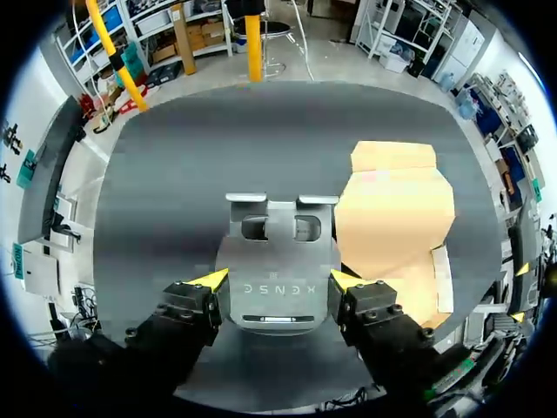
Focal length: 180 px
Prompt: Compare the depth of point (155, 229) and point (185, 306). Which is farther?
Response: Point (155, 229).

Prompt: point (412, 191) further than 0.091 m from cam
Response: Yes.

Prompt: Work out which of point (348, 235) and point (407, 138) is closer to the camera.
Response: Point (348, 235).

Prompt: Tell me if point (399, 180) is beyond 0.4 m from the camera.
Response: No.

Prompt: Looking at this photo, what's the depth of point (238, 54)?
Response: 1.745 m.

